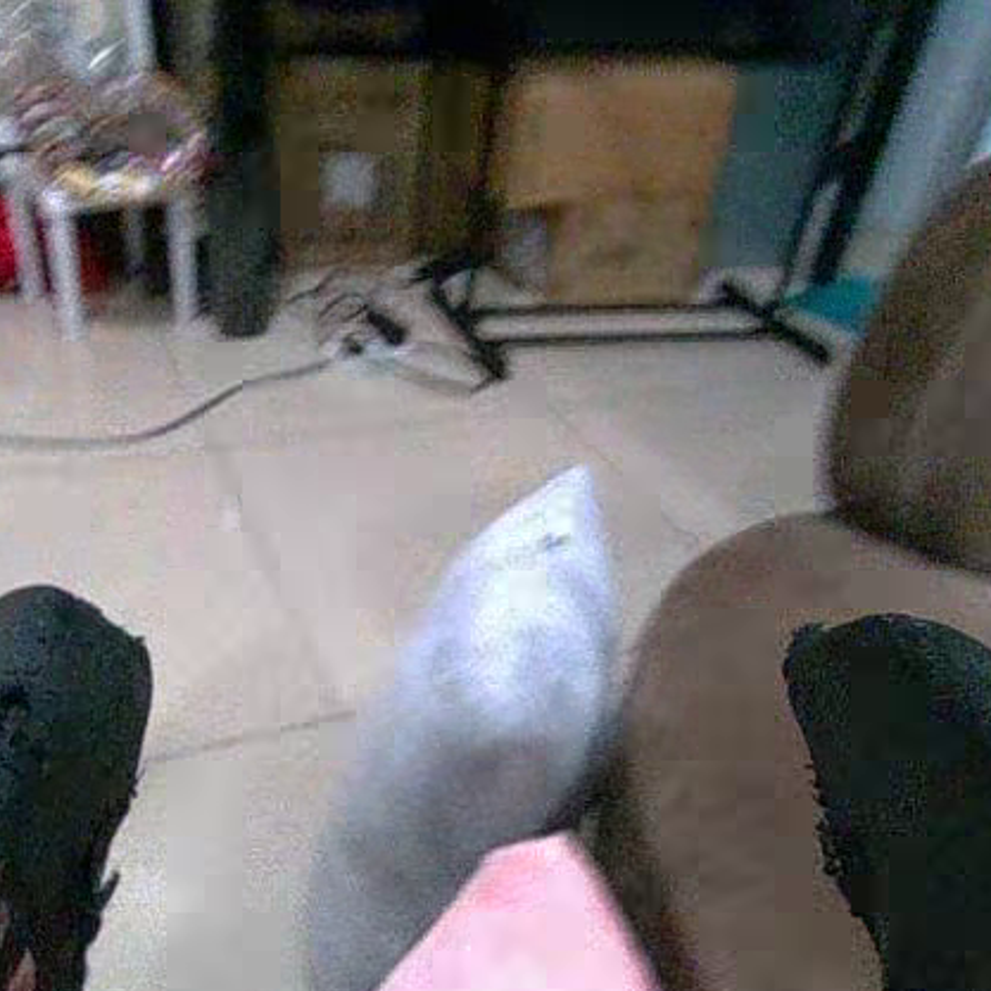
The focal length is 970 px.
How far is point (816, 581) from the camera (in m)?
0.576
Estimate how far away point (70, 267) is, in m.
1.556
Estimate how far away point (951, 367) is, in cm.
55.7
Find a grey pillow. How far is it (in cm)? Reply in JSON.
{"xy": [478, 690], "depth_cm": 48.1}
